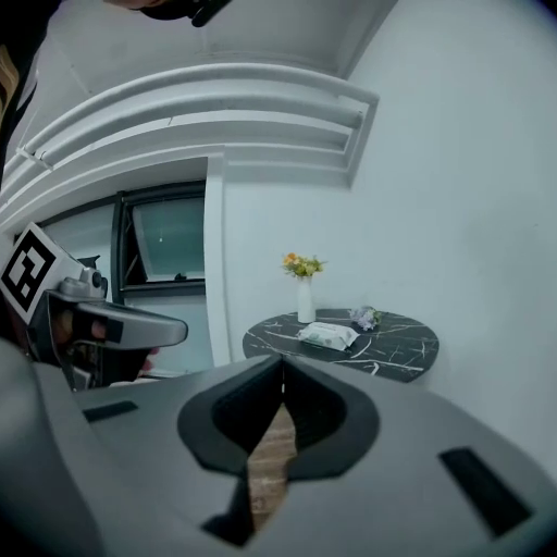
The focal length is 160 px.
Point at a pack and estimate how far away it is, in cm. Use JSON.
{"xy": [330, 334], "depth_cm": 52.2}
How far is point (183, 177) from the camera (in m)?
1.082
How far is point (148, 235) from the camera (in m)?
1.259
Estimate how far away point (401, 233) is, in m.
0.737
